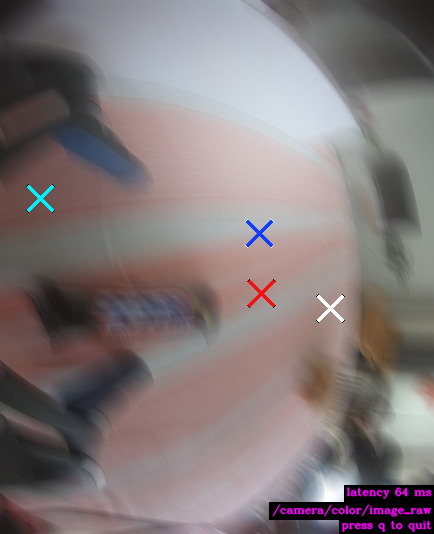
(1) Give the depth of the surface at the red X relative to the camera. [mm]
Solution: Depth: 177 millimeters.
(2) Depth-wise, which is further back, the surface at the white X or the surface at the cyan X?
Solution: The surface at the white X.
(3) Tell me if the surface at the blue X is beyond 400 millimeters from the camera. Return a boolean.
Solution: False
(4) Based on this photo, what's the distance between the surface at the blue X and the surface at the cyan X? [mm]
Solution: Best guess: 167 millimeters.
